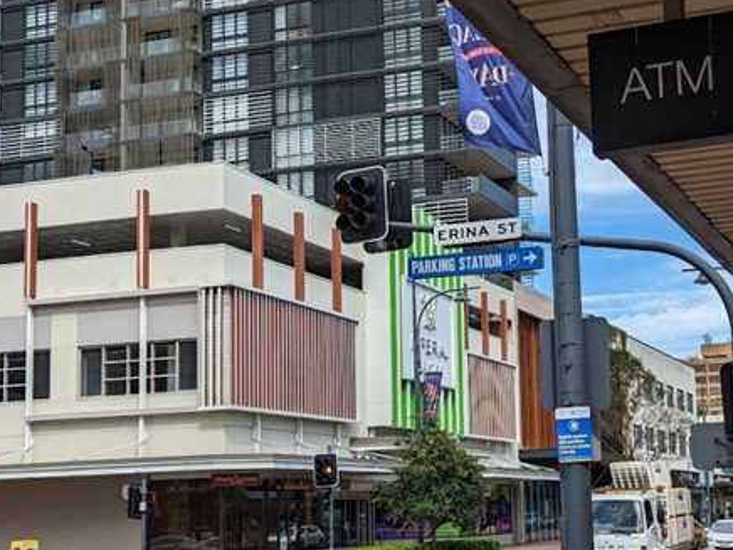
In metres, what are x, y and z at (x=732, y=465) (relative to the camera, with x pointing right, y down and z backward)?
(5.65, 2.93, -20.07)

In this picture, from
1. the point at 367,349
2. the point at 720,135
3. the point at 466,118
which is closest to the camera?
the point at 720,135

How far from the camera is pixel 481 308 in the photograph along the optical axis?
60.1m

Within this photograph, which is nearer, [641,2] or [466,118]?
[641,2]

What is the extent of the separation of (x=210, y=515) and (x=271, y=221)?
1005 cm

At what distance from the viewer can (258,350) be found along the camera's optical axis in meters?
41.7

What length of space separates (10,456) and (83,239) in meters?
7.80

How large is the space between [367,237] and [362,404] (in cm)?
3772

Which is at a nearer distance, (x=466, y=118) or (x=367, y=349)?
(x=466, y=118)

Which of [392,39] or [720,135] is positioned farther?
[392,39]

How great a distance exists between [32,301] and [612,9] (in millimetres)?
38979

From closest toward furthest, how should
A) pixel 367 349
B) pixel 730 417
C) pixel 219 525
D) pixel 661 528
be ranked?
1. pixel 730 417
2. pixel 661 528
3. pixel 219 525
4. pixel 367 349

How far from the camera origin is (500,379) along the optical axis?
62.1m

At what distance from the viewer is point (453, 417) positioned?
55349 mm

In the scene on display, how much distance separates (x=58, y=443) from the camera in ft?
140

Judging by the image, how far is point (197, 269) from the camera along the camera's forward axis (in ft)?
135

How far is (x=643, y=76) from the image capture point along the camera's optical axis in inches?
206

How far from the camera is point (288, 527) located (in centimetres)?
4465

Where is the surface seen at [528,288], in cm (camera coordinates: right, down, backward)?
(858, 70, -6979)

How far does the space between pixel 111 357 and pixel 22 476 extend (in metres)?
4.54

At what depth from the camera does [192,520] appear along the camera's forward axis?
1629 inches

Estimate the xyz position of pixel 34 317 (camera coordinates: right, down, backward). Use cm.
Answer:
(-1069, 138, -4373)

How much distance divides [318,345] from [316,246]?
161 inches
